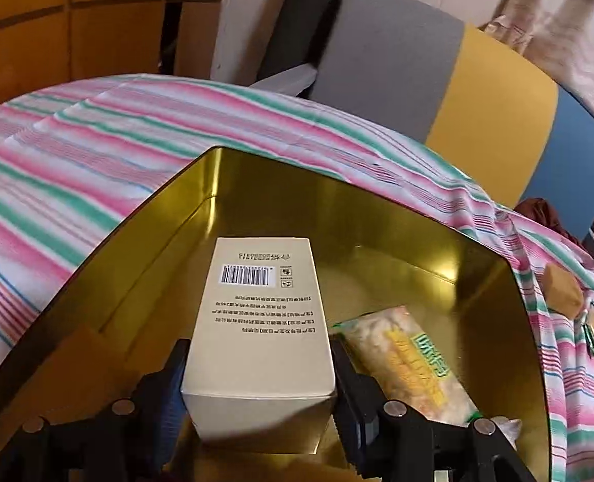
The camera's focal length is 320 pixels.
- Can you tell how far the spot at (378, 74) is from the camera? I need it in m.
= 0.821
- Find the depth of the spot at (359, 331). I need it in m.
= 0.183
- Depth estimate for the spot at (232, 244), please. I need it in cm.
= 15.4
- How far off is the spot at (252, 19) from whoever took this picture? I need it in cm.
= 103.6
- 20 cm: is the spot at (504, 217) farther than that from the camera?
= yes
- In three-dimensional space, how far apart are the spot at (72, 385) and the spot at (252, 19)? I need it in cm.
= 134.9
